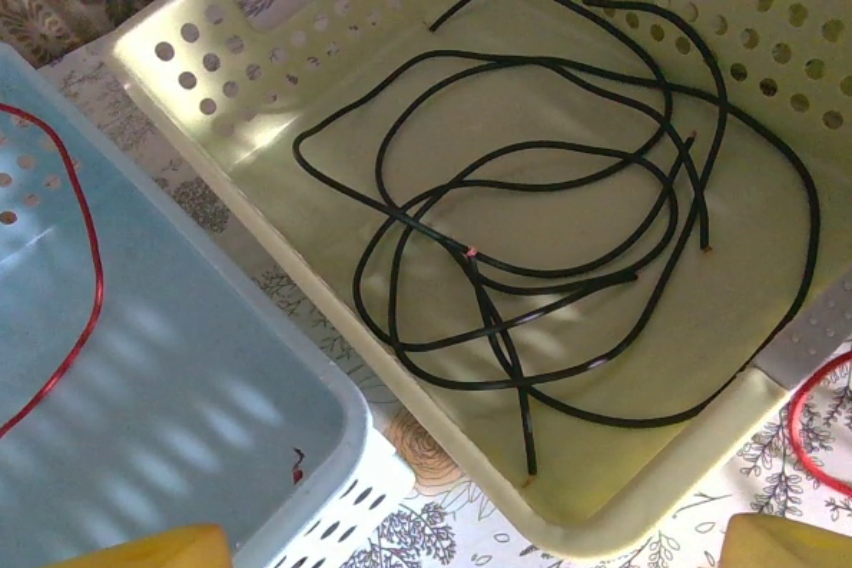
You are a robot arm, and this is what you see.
After exchanging the two side halves of this picture, would the left half contain the part of the pale yellow basket located at (602, 531)?
Yes.

If this photo were rotated 90 degrees counterclockwise, would the blue basket located at (173, 431) end up nearer the top or bottom?
Bottom.

In a list sorted by decreasing x-coordinate, would an object exactly at the image centre come after or before the pale yellow basket located at (602, 531)?
After.

